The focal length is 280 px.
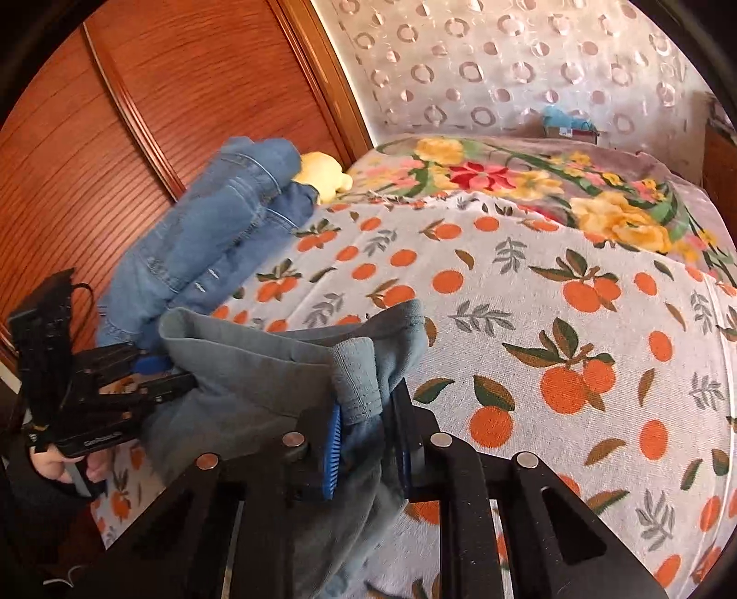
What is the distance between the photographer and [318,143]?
0.984 m

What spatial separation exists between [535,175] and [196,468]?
953mm

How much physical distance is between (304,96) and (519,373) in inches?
46.49

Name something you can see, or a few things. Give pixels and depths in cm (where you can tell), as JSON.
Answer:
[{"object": "yellow soft toy", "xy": [322, 177], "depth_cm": 76.1}, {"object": "wooden wardrobe", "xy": [138, 115]}, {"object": "pants", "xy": [258, 368], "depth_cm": 15.0}]

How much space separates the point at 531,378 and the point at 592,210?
0.702 meters

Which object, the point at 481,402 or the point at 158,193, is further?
the point at 158,193

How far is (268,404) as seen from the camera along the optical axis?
14.6cm

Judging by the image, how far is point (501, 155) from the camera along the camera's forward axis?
31.62 inches

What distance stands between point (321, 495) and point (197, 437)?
0.415 ft

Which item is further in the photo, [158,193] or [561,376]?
[158,193]

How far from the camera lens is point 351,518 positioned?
99mm

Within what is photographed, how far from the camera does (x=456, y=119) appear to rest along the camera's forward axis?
1.475m

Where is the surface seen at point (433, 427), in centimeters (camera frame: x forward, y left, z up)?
(8.5, -2.2, -3.7)

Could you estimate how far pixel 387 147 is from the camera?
1057 mm

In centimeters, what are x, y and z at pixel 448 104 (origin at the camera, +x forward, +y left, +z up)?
(141.6, -53.0, 134.8)

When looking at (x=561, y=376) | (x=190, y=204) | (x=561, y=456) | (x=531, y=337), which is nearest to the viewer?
(x=561, y=456)

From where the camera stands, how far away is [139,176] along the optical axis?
53.6 cm

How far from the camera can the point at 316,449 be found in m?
0.076
